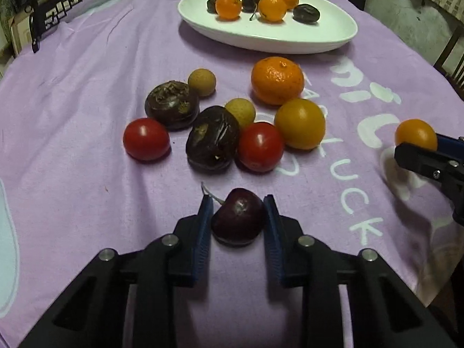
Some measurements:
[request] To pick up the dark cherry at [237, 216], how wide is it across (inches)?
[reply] Best guess: 1.0 in.
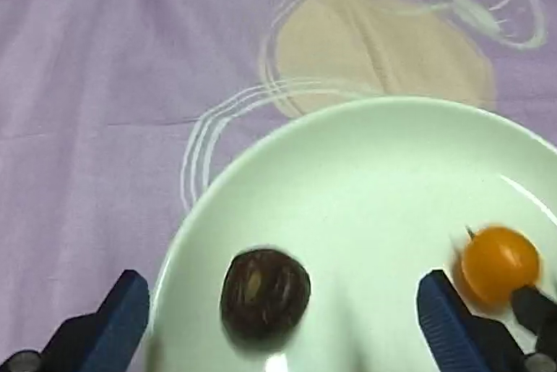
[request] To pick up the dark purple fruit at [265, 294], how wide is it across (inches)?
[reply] Best guess: 1.4 in.
